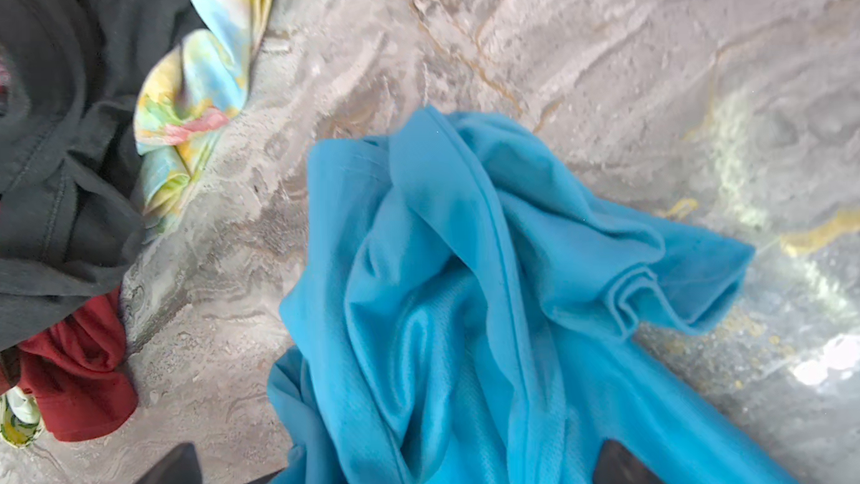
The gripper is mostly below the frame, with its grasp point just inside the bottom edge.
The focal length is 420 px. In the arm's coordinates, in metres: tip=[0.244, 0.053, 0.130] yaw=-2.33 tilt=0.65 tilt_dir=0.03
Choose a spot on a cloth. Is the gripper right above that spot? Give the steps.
Cloth: pixel (471, 315)
Going straight down, the gripper lands at: (479, 365)
Error right in the picture ≈ -0.002 m
Error up in the picture ≈ 0.018 m
Picture right, in the arm's axes = (cos(yaw), sin(yaw)) = (cos(-2.33), sin(-2.33)) = (-0.688, -0.725)
Picture up, in the arm's axes = (-sin(yaw), cos(yaw)) = (0.725, -0.688)
Move = error right · picture right + error up · picture up = -0.002 · (-0.688, -0.725) + 0.018 · (0.725, -0.688) = (0.014, -0.011) m
New position = tip + move = (0.244, 0.053) + (0.014, -0.011) = (0.258, 0.042) m
Distance to move = √(0.014² + (-0.011)²) = 0.018 m
Lined up (within 0.02 m)? 0.018 < 0.02, so yes
